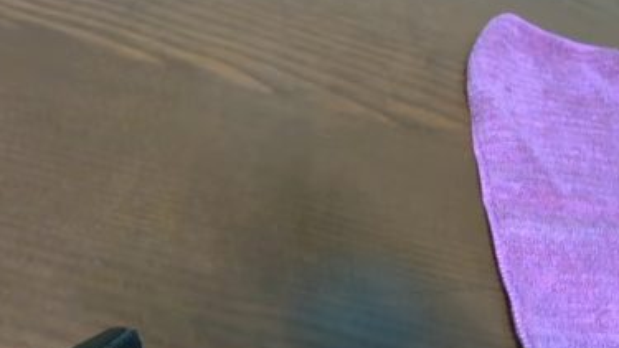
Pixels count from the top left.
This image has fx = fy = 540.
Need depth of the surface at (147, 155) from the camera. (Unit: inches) Roughly 10.7 inches.
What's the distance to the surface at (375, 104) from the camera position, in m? The camera is 0.323 meters from the surface at (375, 104).
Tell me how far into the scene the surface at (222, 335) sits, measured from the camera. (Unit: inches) About 8.7 inches.
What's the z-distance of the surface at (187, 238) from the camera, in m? Roughly 0.247 meters from the viewpoint.
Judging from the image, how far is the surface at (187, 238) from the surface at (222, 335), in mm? ~48 millimeters
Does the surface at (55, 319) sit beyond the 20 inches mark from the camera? No
